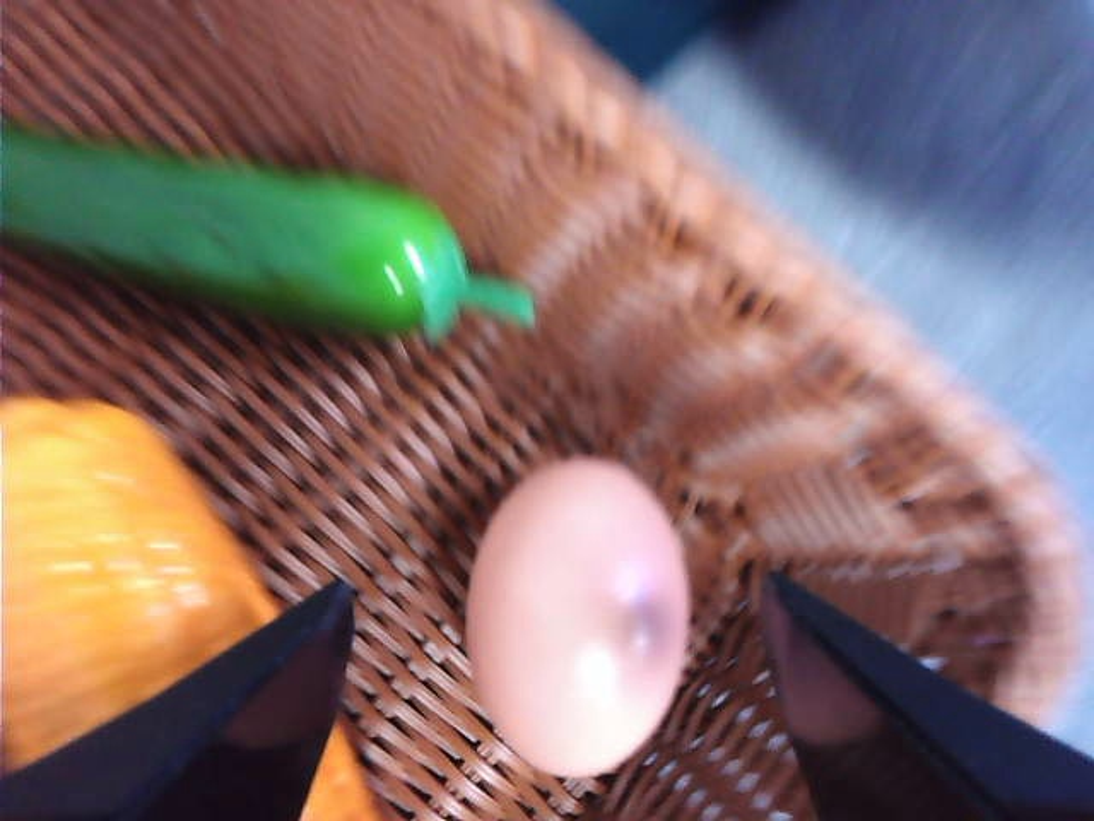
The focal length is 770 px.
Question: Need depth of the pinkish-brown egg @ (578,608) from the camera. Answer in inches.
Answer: Roughly 5.7 in.

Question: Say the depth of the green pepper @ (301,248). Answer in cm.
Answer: Roughly 15.0 cm.

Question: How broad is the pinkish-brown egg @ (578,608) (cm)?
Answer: Roughly 4.3 cm.

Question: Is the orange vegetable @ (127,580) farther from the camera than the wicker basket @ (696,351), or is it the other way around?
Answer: The wicker basket.

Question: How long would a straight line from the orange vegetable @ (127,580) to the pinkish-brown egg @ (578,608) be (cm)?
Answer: Roughly 7.7 cm.

